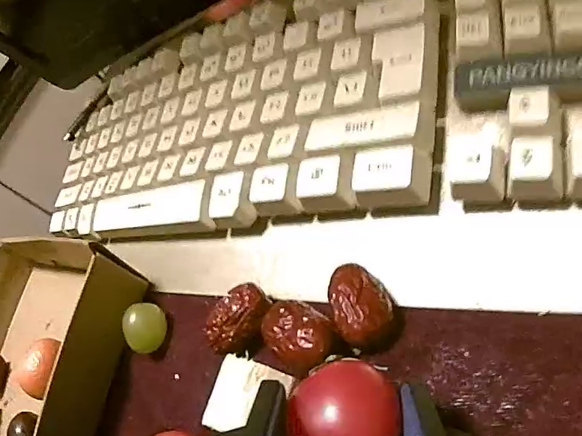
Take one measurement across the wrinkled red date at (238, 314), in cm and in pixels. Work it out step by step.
True size ≈ 3.0 cm
Opposite edges: (212, 348), (260, 289)
Size in pixels = sqrt((260 - 212)^2 + (348 - 289)^2) = 76 px
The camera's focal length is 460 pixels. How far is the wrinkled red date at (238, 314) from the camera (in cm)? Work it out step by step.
Depth = focal length * true size / size in pixels = 460 * 3.0 / 76 = 18.2 cm
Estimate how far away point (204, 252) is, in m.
0.210
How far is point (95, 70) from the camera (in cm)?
32.4
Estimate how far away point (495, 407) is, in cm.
12.3
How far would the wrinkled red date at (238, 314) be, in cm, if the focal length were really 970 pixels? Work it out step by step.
Depth = focal length * true size / size in pixels = 970 * 3.0 / 76 = 38.3 cm
